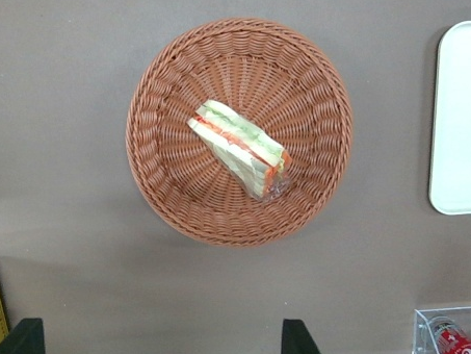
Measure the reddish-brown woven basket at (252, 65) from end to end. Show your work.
Physical size ≈ 28.9 cm
Edge pixels: (238, 19), (238, 245)
Apparent size = 245 - 19 = 226 px
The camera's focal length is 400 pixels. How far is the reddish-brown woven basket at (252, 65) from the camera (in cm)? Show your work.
Depth = focal length · physical size / apparent size = 400 · 28.9 / 226 = 51.2 cm
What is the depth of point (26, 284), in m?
0.633
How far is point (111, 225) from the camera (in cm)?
60.9
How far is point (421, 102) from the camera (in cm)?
56.1
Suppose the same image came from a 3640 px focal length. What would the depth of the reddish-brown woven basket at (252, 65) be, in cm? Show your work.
Depth = focal length · physical size / apparent size = 3640 · 28.9 / 226 = 465.5 cm
